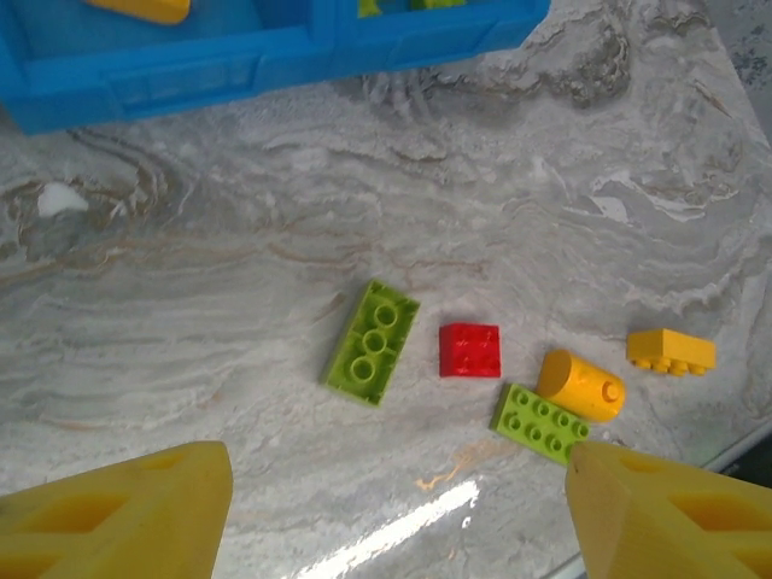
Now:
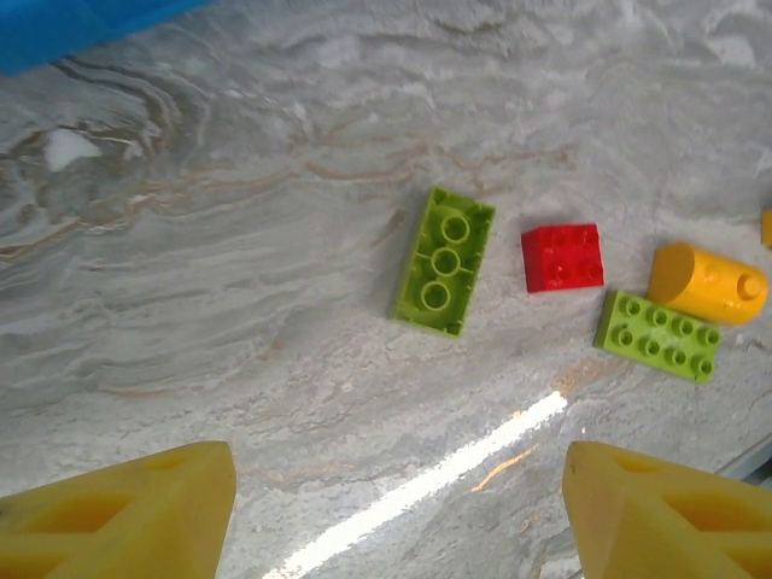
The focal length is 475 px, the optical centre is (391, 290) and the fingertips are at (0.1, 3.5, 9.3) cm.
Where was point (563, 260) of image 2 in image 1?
[470, 353]
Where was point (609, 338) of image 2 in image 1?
[502, 422]
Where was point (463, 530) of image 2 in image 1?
out of view
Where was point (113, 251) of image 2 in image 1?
[82, 294]
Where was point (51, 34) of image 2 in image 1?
[79, 112]
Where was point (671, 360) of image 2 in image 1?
[549, 446]
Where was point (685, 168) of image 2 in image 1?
[572, 291]
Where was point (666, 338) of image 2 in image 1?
[547, 427]
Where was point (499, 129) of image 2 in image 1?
[431, 240]
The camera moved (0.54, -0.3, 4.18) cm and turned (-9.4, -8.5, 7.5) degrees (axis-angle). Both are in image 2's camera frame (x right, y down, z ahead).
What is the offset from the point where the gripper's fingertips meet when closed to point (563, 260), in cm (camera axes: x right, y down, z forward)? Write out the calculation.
In image 1: (470, 353)
Lens distortion: small, but the shift is too small to rely on once the turn is undone
Depth by eye ≈ 22.7 cm
Right of the camera = (x - centre x) * depth / focal length = (563 - 391) * 22.7 / 475 = 8.2 cm
Down from the camera = (y - centre y) * depth / focal length = (260 - 290) * 22.7 / 475 = -1.4 cm
Offset = (right, down, depth) - fingertips = (8.2, -1.4, 22.7) - (0.1, 3.5, 9.3) = (8.1, -4.9, 13.4) cm
Would the fingertips close on that exact spot? no
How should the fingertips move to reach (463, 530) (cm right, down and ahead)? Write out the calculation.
In image 1: out of view, so can't triangulate
Depth by eye ≈ 22.6 cm
Right of the camera = (x - centre x) * depth / focal length = (463 - 391) * 22.6 / 475 = 3.4 cm
Down from the camera = (y - centre y) * depth / focal length = (530 - 290) * 22.6 / 475 = 11.4 cm
Offset = (right, down, depth) - fingertips = (3.4, 11.4, 22.6) - (0.1, 3.5, 9.3) = (3.3, 7.9, 13.3) cm
Would the fingertips close on that exact spot? no
